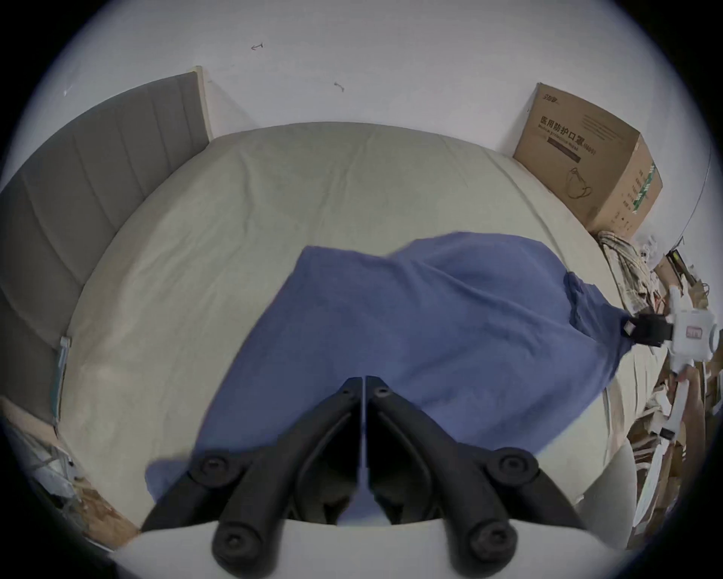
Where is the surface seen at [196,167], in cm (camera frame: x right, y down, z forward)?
(-49.6, -37.0, 44.4)

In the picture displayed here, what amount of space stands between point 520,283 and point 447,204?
0.639 ft

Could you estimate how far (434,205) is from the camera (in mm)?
348

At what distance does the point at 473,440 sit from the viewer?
14.2 centimetres

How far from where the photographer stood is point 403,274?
245 millimetres

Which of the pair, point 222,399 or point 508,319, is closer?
point 222,399

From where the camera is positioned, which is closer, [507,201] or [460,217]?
[460,217]

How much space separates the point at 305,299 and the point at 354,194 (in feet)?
0.724

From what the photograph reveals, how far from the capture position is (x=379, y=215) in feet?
1.028

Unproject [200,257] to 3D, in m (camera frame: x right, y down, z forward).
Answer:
(-0.222, -0.045, 0.239)

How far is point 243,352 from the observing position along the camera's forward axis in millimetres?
176

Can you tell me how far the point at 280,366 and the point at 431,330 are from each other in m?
0.151

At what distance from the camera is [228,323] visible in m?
0.192

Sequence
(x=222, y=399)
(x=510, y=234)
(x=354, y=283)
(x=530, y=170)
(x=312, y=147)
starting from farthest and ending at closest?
1. (x=530, y=170)
2. (x=312, y=147)
3. (x=510, y=234)
4. (x=354, y=283)
5. (x=222, y=399)

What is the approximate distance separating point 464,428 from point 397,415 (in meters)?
0.131

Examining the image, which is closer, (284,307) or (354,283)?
(284,307)

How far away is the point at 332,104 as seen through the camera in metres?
0.650

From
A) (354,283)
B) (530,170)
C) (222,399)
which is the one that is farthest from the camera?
(530,170)

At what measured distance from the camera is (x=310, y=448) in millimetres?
56

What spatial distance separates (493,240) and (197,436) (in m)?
0.452

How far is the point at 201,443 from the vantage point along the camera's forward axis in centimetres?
12.0

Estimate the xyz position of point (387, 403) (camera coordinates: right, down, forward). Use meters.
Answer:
(0.010, 0.046, 0.080)

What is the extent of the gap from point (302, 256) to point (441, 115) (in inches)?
37.36
